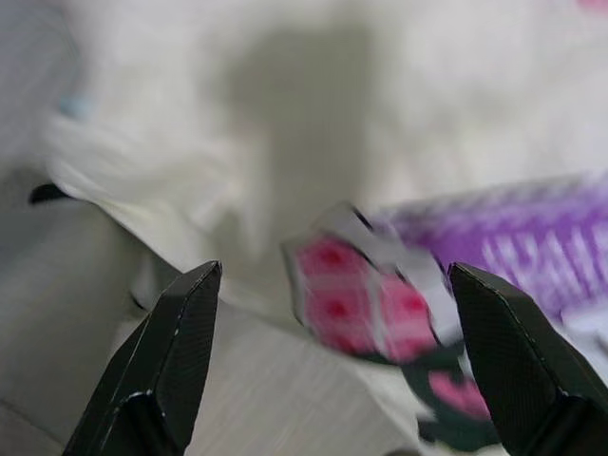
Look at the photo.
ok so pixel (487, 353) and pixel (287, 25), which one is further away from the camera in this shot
pixel (287, 25)

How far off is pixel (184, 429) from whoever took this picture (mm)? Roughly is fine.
79

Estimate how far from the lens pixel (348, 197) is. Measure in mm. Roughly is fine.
182

